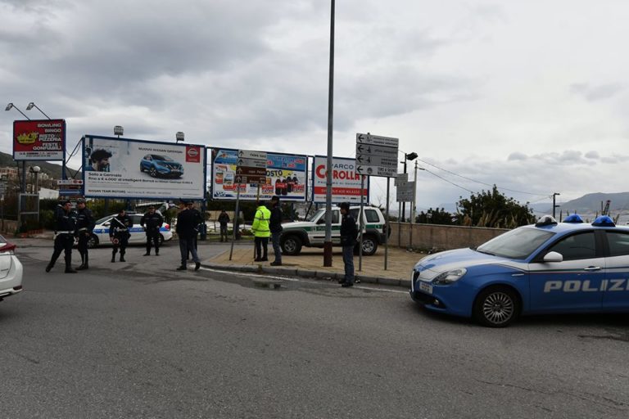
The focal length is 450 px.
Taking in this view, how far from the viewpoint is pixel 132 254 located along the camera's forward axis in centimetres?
1590

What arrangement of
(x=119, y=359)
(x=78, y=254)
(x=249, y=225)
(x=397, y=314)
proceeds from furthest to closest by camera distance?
(x=249, y=225) > (x=78, y=254) > (x=397, y=314) > (x=119, y=359)

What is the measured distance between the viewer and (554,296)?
6.38 meters

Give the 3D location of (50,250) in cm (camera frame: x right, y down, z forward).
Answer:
(-1010, 155, 1730)

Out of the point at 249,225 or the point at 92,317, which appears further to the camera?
the point at 249,225

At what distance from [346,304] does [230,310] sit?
6.42 feet

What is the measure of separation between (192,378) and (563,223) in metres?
6.08

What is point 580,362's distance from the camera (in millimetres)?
4953

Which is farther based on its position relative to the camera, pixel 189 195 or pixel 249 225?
pixel 249 225

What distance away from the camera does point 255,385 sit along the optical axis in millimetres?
3998

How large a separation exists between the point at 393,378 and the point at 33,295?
680 cm

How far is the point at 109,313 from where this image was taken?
6570 millimetres

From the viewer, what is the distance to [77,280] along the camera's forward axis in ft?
32.2

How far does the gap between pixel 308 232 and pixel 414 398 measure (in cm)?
1182

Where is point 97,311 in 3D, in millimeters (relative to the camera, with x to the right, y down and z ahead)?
(-3216, 1514, 6715)

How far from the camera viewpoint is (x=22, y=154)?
2547 centimetres

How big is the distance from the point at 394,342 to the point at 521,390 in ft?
5.35

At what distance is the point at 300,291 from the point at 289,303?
3.95 ft

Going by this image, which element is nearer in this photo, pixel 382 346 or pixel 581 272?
pixel 382 346

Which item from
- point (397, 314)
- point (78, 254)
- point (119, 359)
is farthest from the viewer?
point (78, 254)

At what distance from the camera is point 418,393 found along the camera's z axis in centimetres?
393

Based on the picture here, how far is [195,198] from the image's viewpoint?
2409 cm

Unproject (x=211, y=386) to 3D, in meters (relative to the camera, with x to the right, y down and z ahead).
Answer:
(-0.90, 1.55, 3.96)
